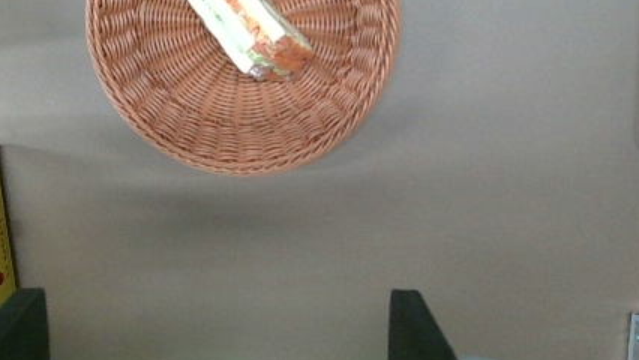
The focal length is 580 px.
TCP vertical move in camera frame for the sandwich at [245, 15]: up
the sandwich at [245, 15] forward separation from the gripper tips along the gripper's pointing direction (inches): 13.4
